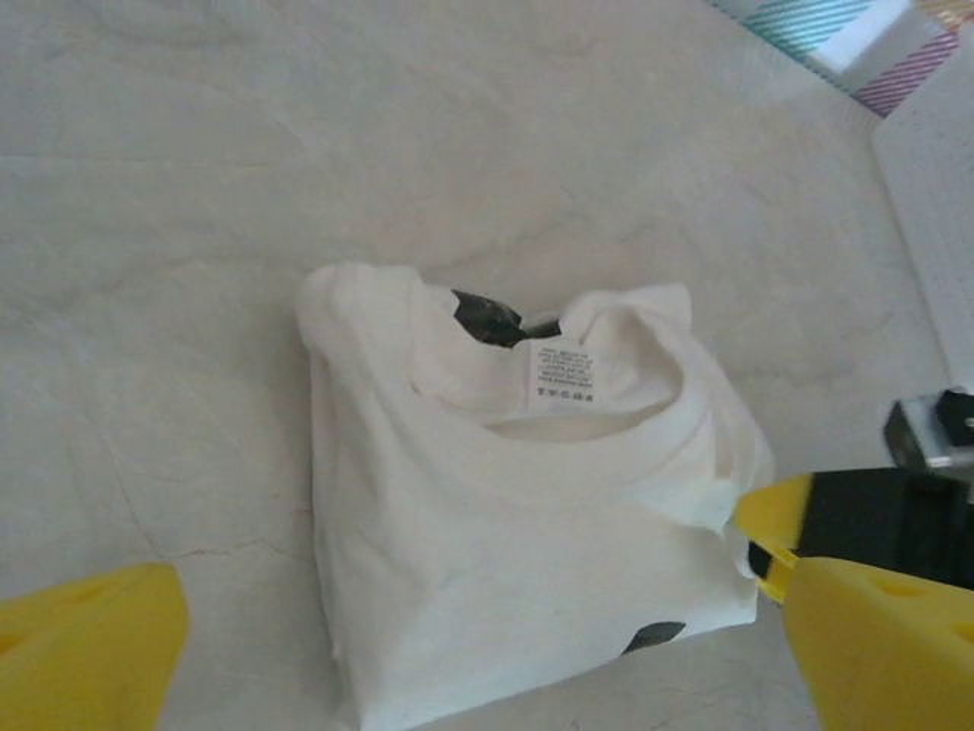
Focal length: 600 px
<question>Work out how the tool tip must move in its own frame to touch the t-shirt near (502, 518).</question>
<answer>right by 0.8 centimetres, then down by 6.9 centimetres, then forward by 9.9 centimetres</answer>
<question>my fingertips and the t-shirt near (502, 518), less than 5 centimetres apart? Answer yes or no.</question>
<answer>no</answer>
